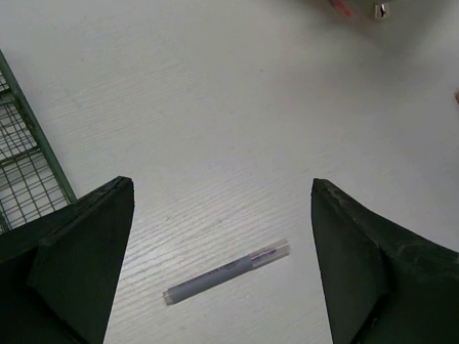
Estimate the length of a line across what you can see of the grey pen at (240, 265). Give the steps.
Real size ≈ 11.8 cm
Edges: (164, 299), (288, 245)
Size in the image = √((288 - 164)² + (299 - 245)²) = 135 px
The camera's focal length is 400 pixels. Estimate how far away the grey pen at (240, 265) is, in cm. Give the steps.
Depth = focal length · real size / size in the image = 400 · 11.8 / 135 = 35.0 cm
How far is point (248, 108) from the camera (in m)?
0.446
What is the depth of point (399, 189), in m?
0.416
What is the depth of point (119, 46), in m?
0.468
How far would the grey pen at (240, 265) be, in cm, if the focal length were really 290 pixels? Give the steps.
Depth = focal length · real size / size in the image = 290 · 11.8 / 135 = 25.3 cm
